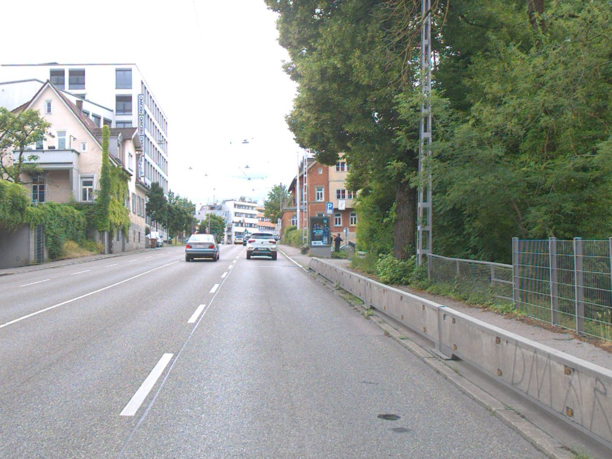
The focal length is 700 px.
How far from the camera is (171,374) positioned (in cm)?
742

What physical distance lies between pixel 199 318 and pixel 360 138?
42.9 ft

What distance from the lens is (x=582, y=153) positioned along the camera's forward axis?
15.8 metres

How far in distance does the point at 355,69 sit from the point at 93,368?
1354 cm

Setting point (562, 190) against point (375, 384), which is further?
point (562, 190)

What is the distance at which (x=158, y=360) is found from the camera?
328 inches

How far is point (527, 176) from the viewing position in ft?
54.5

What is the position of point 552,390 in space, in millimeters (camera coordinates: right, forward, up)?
(1979, 5759, -1233)

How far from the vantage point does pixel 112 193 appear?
188 feet

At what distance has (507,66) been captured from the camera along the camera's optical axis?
18430 millimetres

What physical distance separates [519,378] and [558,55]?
9176mm

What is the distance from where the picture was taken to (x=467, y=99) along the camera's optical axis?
19.6 meters

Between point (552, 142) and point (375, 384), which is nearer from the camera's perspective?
point (375, 384)

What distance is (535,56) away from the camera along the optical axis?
14.2 metres

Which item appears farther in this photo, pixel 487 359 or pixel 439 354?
pixel 439 354

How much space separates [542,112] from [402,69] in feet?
17.6

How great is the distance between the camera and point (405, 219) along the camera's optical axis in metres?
21.2

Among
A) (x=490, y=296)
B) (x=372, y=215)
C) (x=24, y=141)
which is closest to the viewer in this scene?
(x=490, y=296)

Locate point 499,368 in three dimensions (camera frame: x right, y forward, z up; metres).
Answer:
(1.90, 7.02, -1.31)

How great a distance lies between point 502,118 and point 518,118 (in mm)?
320

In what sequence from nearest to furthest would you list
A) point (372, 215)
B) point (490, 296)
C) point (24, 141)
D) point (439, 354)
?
point (439, 354) → point (490, 296) → point (372, 215) → point (24, 141)

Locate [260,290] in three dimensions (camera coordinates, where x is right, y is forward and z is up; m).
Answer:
(-1.22, 18.80, -1.56)

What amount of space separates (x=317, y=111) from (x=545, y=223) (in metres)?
7.48
